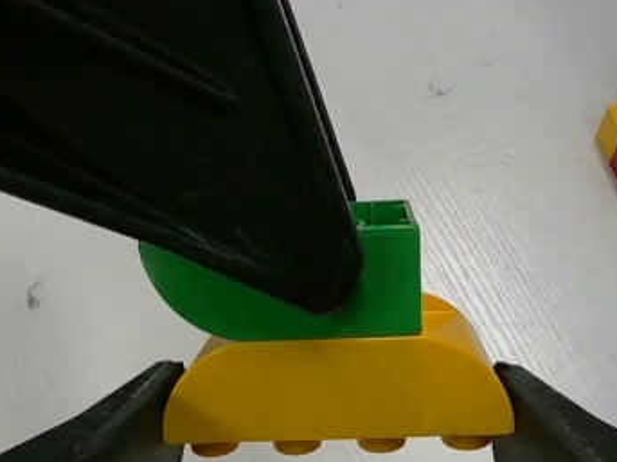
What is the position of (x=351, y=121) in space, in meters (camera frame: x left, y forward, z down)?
(-0.027, 0.436, -0.066)

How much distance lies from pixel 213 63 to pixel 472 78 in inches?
14.28

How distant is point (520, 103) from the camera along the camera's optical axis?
1.390 ft

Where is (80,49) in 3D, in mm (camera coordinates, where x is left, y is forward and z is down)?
(30, 95, -24)

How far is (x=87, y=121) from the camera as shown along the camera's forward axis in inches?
3.92

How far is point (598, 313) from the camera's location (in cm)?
36.6

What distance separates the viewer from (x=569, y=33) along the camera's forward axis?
1.440ft

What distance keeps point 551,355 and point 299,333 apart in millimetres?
275

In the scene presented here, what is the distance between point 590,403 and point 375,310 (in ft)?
0.899

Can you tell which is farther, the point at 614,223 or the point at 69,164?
the point at 614,223

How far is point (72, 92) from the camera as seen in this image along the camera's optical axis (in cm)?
9.8

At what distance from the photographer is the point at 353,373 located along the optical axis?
12.1 cm

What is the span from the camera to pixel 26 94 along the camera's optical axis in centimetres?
9.8

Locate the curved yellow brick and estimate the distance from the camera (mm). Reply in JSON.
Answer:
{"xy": [339, 383], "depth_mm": 122}

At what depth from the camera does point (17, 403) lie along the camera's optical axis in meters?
0.394

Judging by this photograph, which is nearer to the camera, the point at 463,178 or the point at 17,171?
the point at 17,171

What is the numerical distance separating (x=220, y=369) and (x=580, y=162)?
33.3 centimetres
